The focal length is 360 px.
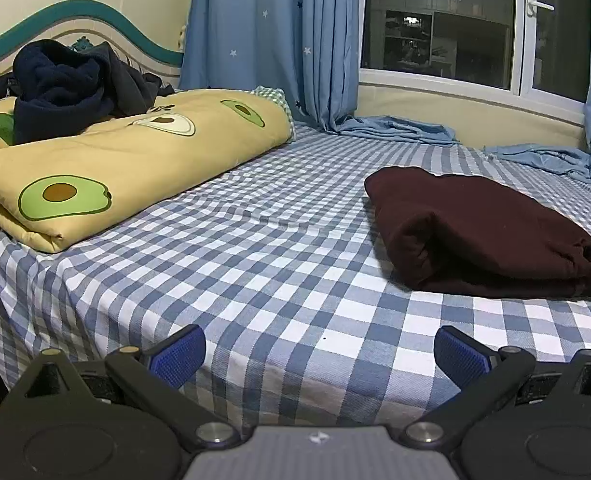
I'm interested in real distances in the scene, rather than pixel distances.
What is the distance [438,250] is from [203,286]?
0.786 feet

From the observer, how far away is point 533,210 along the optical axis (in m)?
0.454

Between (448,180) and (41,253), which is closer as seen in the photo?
(41,253)

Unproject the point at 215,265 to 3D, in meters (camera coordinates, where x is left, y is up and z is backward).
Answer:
(0.088, -0.028, -0.387)

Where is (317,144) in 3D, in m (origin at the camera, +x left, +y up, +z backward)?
(-0.075, 0.334, -1.222)

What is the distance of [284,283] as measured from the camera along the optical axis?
1.188 feet

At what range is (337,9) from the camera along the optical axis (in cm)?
128.8

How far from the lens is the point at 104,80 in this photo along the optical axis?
695 mm

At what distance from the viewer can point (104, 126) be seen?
0.646 m

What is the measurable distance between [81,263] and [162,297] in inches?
5.19

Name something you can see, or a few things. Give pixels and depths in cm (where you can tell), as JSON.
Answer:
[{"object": "blue-and-white checked bedsheet", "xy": [268, 273], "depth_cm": 37.8}, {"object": "dark maroon knit garment", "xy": [485, 228]}]

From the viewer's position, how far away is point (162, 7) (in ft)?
4.644

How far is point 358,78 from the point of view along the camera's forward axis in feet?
4.874

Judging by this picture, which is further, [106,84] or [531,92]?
[531,92]

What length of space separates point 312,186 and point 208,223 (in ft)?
0.872

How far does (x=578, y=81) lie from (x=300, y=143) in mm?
1441

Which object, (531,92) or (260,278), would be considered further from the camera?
(531,92)

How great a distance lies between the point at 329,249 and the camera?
43.9cm
